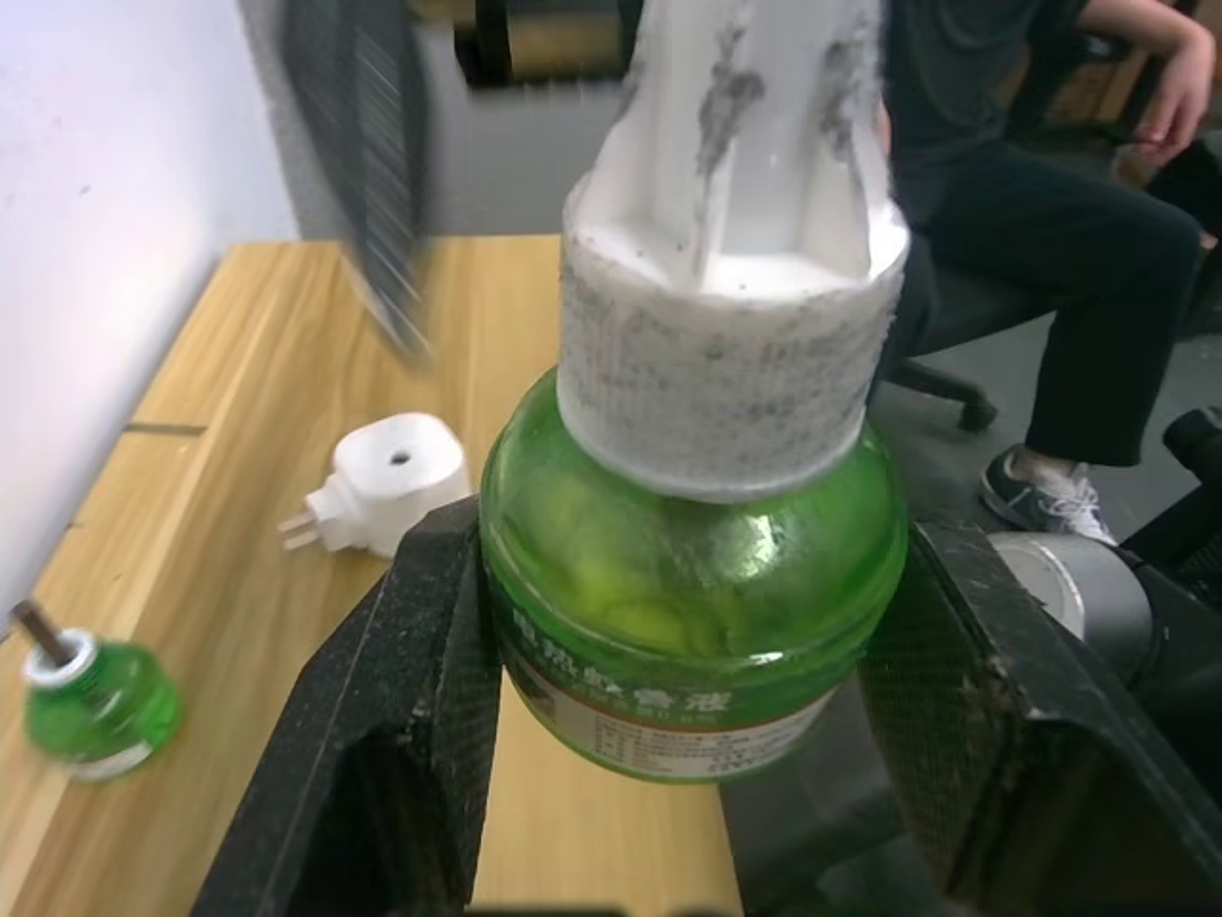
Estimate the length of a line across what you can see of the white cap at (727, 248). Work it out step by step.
Physical size ≈ 2.4 cm
Edge pixels: (563, 242), (905, 255)
Size in the image = √((905 - 563)² + (255 - 242)²) = 342 px
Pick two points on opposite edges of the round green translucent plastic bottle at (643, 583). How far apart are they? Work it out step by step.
Physical size ≈ 3.6 cm
Edge pixels: (484, 555), (875, 624)
Size in the image = √((875 - 484)² + (624 - 555)²) = 397 px
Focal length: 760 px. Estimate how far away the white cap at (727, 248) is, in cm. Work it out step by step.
Depth = focal length × physical size / size in the image = 760 × 2.4 / 342 = 5.3 cm
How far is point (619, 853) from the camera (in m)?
0.249
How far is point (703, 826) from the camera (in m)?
0.256
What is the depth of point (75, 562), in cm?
32.6
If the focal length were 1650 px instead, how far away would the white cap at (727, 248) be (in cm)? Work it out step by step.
Depth = focal length × physical size / size in the image = 1650 × 2.4 / 342 = 11.6 cm
